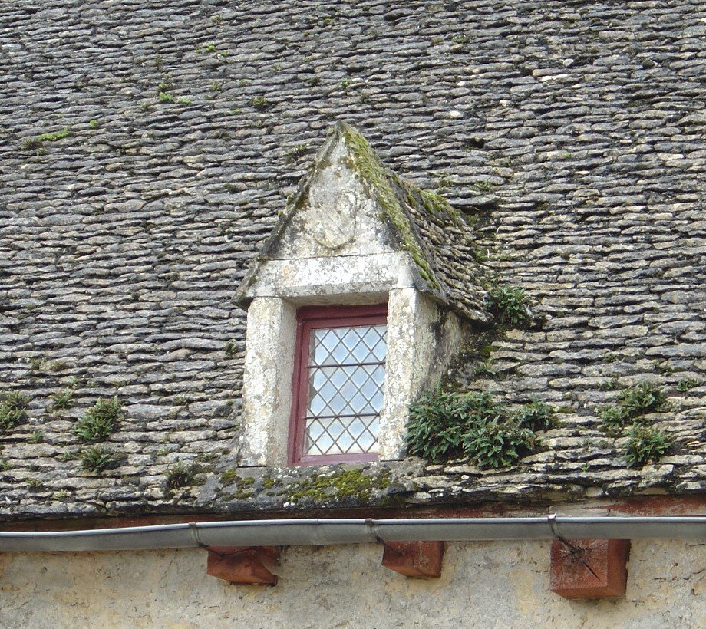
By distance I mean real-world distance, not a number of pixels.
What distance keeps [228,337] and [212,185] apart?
257 centimetres

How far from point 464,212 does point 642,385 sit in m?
3.57

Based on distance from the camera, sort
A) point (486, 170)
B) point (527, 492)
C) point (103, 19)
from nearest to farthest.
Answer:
point (527, 492) < point (486, 170) < point (103, 19)

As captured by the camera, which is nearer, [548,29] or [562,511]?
[562,511]

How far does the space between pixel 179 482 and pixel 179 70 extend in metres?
7.16

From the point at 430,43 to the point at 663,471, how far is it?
787 centimetres

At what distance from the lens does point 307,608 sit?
16.3 meters

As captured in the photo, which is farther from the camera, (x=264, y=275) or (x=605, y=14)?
(x=605, y=14)

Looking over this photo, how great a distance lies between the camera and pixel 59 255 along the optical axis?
64.9 ft

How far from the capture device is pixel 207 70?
2250 cm

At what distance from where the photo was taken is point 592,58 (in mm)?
20531

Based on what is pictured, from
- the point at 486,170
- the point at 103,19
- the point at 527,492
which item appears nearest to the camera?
the point at 527,492

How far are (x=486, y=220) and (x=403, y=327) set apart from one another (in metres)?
2.41

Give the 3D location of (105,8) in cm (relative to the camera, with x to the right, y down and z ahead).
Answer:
(-206, -255, 2462)

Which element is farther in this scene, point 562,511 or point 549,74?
point 549,74

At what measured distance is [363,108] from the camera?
2092 centimetres

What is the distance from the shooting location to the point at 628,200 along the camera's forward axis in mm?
18172

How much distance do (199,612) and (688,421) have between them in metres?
3.26

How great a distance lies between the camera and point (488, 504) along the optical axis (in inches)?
599

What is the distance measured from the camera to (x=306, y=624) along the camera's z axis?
16234 millimetres

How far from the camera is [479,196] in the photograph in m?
18.9

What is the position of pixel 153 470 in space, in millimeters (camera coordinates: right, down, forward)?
(-1103, 865, 16359)

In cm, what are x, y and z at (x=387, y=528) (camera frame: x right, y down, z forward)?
(18, 108, 1499)
